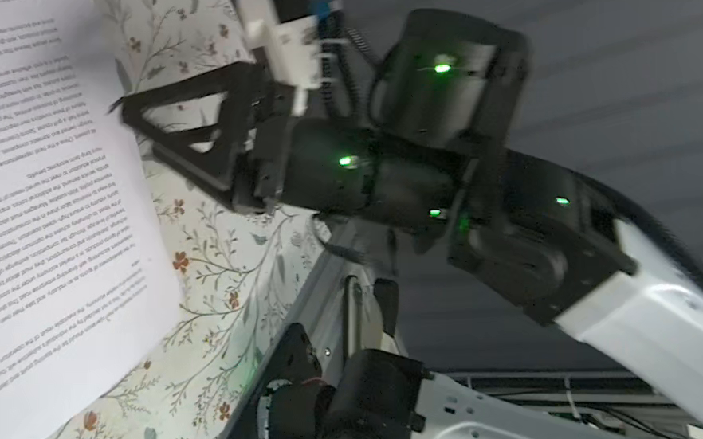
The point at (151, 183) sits 0.430 metres from the camera.
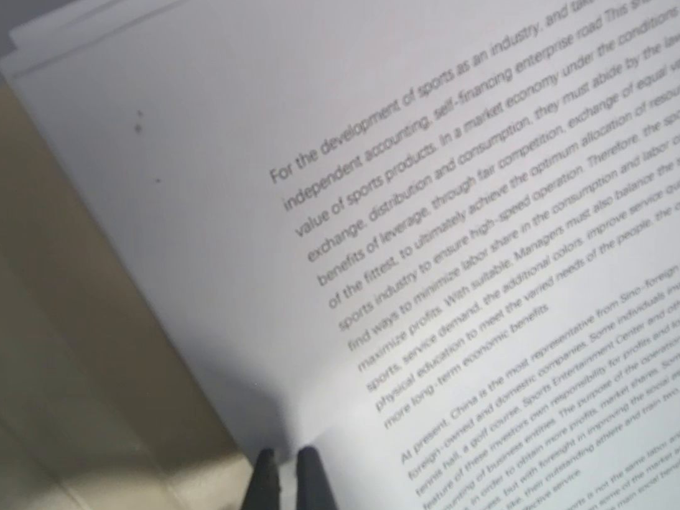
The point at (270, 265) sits 0.099 metres from the camera.
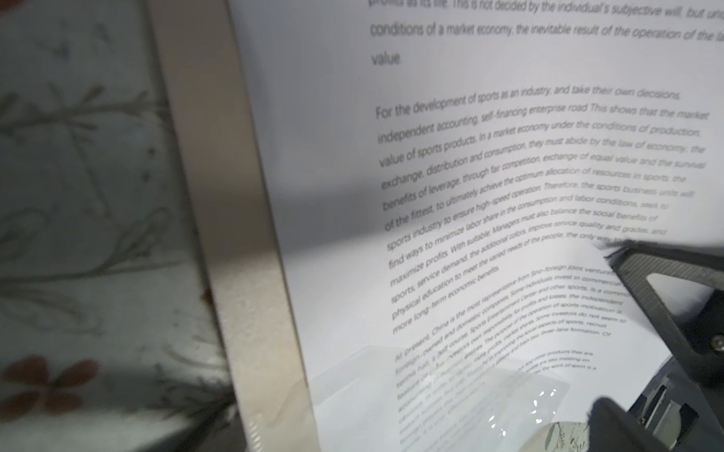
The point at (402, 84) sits 0.093 metres from the camera.
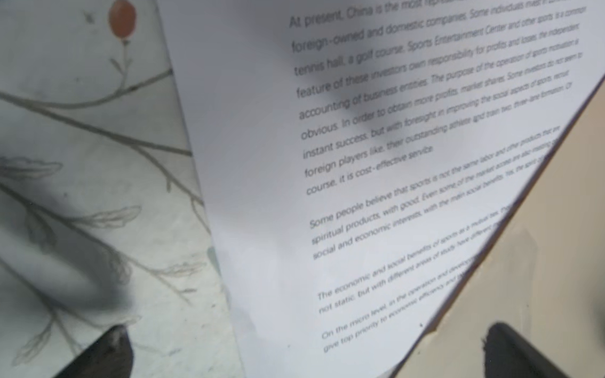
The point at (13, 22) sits 0.072 metres from the camera.
